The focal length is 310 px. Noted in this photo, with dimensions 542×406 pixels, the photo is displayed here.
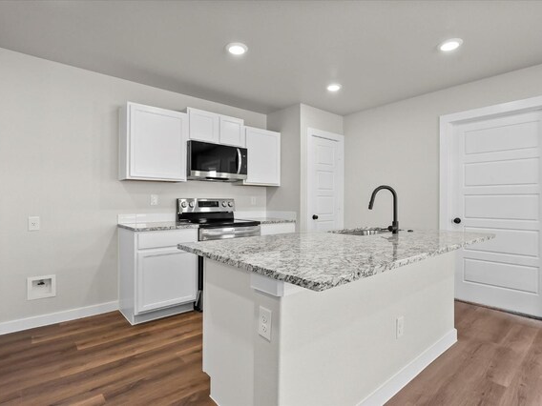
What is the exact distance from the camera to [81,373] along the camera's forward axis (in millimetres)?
2064

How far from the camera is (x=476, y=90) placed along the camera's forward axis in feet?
10.5

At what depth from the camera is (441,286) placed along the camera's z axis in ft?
7.07

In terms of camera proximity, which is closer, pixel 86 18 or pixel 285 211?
pixel 86 18

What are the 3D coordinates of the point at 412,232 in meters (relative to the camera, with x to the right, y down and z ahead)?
(1.05, 0.22, 2.25)

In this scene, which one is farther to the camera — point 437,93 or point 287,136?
point 287,136

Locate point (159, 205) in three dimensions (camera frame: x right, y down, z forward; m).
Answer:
(-1.24, 0.03, 3.53)

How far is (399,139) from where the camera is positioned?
3.93 m

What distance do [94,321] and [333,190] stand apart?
3.28 metres

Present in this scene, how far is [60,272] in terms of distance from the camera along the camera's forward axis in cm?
297

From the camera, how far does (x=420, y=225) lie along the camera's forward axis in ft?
12.1

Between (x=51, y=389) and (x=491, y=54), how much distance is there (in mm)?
4109

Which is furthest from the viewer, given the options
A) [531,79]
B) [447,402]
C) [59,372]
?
[531,79]

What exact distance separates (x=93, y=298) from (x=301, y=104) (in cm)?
323

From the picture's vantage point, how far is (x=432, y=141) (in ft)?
11.8

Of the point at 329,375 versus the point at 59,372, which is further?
the point at 59,372

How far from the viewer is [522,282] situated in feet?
9.77

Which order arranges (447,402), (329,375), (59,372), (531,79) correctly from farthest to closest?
(531,79), (59,372), (447,402), (329,375)

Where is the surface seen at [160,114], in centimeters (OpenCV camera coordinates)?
(-112, -90, 323)

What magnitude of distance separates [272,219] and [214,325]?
8.59 ft

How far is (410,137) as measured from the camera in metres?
3.81

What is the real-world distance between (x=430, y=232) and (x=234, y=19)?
209 centimetres

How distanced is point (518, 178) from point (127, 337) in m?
3.90
